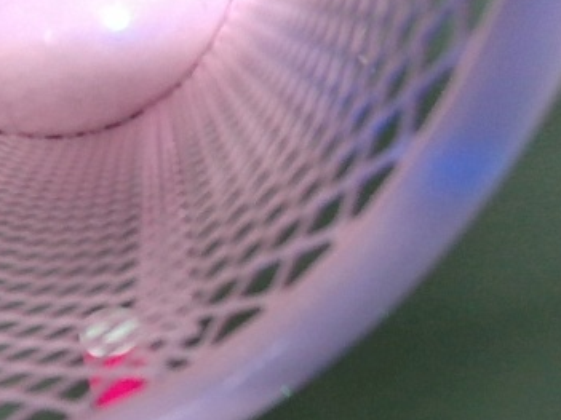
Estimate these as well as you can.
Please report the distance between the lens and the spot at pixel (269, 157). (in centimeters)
9.1 cm
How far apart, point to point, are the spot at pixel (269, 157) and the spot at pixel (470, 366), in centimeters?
10.0 cm
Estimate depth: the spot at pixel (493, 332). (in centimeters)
16.0 cm
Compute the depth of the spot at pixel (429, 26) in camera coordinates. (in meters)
0.086 m
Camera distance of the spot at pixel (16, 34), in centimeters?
11.1 cm
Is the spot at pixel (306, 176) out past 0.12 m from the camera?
no
